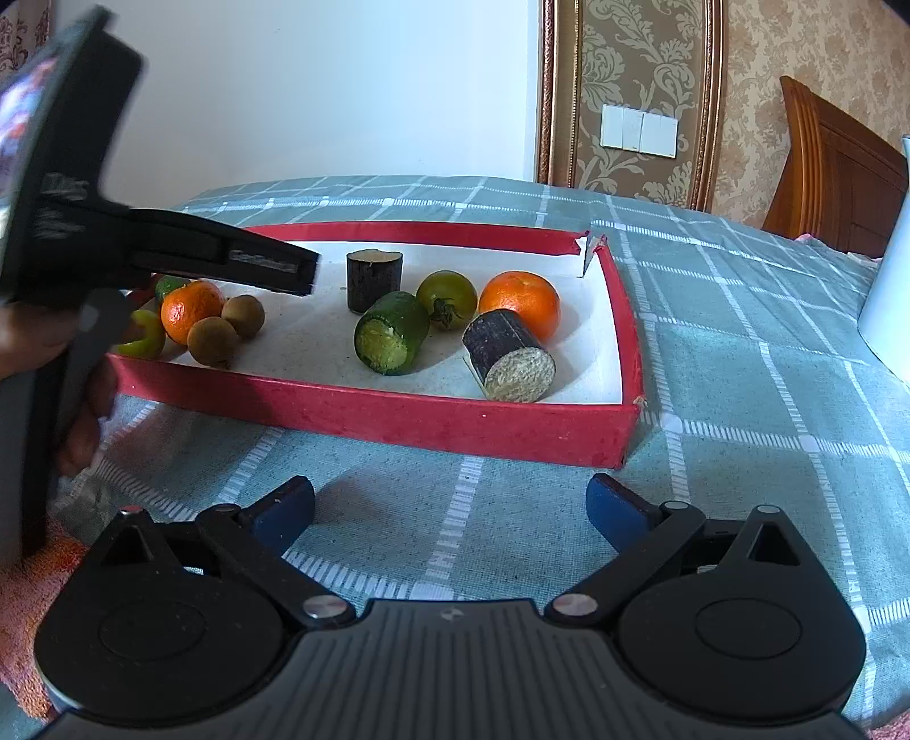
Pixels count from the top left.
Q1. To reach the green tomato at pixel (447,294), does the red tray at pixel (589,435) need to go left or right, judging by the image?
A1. left

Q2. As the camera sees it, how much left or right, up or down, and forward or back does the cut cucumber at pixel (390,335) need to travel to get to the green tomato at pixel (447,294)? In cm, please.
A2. right by 2.7 / up by 2.6 / forward by 2.7

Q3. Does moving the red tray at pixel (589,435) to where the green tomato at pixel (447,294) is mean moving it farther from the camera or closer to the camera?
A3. farther

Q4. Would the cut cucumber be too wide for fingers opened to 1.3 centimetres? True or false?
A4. True.

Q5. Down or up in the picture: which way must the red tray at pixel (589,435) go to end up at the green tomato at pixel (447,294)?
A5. up

